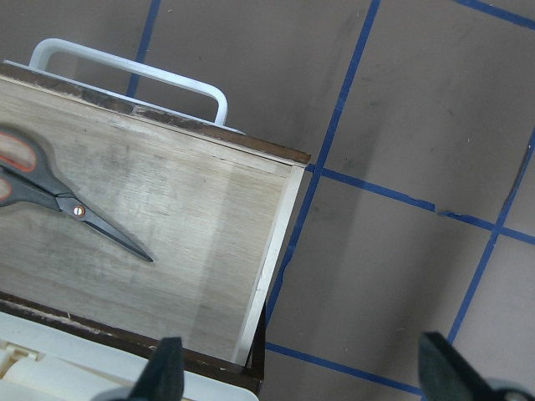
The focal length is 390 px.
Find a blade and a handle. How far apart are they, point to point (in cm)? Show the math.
Blade: at (88, 216), depth ≈ 36.2 cm
Handle: at (22, 158), depth ≈ 35.8 cm
Offset in the image plane ≈ 8.0 cm
Depth offset = 36.2 - 35.8 = 0.4 cm
Total distance = sqrt(offset in the image plane^2 + depth offset^2) = sqrt(8.0^2 + 0.4^2) = 8.0 cm
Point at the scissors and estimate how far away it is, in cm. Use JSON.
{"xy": [28, 180], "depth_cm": 35.4}
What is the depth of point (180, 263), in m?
0.367
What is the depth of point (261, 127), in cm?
46.8
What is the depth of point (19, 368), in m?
0.244
